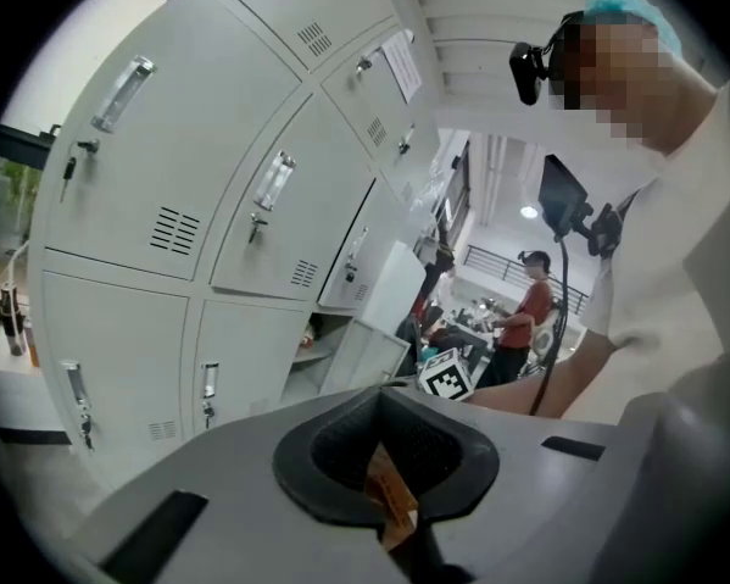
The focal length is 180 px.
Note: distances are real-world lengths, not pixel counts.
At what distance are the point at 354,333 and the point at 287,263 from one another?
453mm

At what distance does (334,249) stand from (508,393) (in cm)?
52.6

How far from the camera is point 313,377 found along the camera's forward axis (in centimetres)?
85.4

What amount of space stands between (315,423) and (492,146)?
5387mm

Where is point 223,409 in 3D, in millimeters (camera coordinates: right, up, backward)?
(-387, -311, -380)

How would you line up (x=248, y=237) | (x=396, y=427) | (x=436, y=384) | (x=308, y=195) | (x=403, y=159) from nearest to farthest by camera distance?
(x=396, y=427) → (x=436, y=384) → (x=248, y=237) → (x=308, y=195) → (x=403, y=159)

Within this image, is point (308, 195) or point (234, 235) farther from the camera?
point (308, 195)

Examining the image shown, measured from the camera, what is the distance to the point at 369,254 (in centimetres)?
64.6

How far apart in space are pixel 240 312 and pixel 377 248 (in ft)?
1.589

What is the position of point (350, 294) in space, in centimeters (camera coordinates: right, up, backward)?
(-5.1, -0.8, -64.3)

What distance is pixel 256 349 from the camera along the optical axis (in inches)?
16.69

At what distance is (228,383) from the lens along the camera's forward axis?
1.245 feet

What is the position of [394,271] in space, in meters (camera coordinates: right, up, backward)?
(0.123, 0.088, -0.771)

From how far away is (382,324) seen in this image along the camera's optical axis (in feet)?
2.950

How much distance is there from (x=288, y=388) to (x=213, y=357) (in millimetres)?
522

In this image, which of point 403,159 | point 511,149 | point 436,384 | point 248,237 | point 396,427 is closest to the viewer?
point 396,427

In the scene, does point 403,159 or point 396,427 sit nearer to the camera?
point 396,427

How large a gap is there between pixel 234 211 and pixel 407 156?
619 mm

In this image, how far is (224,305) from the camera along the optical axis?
0.324 metres

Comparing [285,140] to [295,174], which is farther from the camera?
[295,174]

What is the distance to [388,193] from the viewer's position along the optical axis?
590 mm

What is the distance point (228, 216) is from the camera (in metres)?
0.272

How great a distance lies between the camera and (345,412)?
7.5cm
